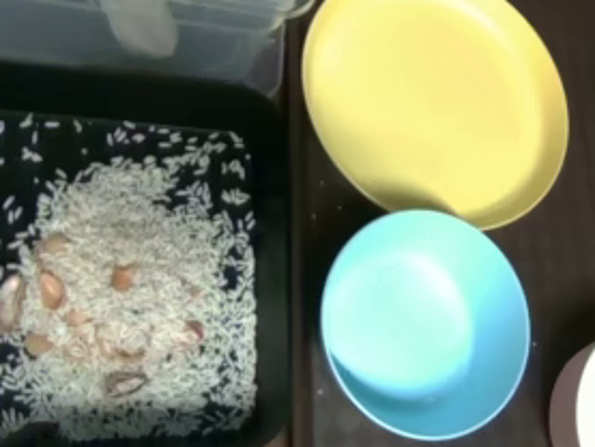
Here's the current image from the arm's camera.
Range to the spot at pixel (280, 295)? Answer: About 377 millimeters.
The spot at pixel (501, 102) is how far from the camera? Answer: About 461 millimeters.
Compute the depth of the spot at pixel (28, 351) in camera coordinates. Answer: About 350 millimeters.
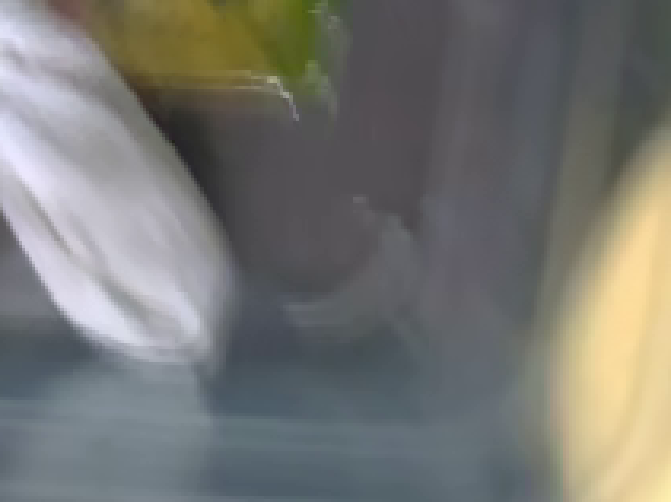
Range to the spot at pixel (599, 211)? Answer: About 225 millimeters.
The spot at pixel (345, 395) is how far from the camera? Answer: About 223 millimeters.
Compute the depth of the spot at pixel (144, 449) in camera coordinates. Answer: About 220 millimeters.
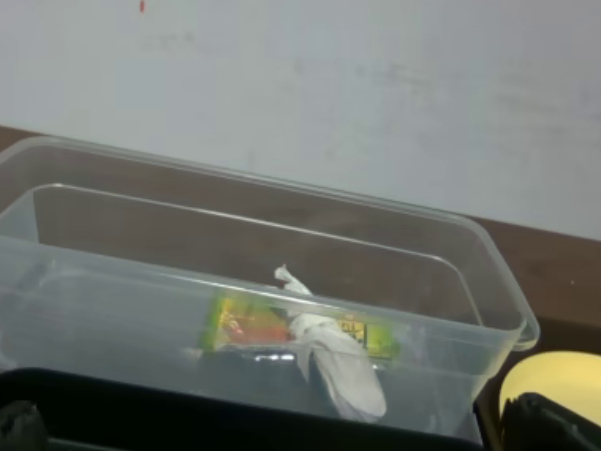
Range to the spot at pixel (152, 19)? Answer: About 543 millimeters.
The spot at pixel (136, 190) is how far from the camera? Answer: About 356 millimeters.
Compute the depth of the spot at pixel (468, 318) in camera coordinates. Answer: About 321 millimeters.
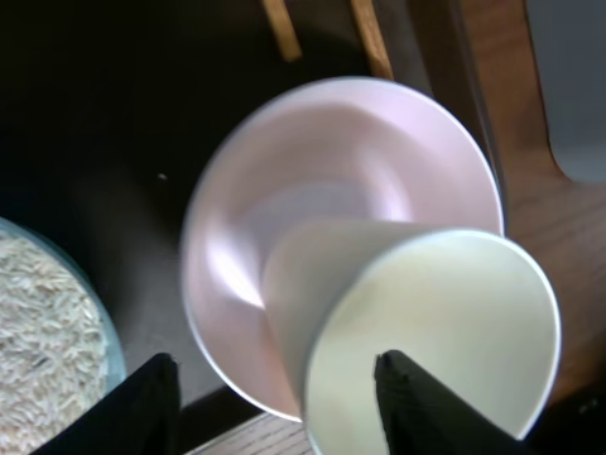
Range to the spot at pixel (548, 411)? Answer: About 253 millimeters.
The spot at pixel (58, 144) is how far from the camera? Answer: About 144 millimeters.
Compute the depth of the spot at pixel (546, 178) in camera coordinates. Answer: About 227 millimeters.
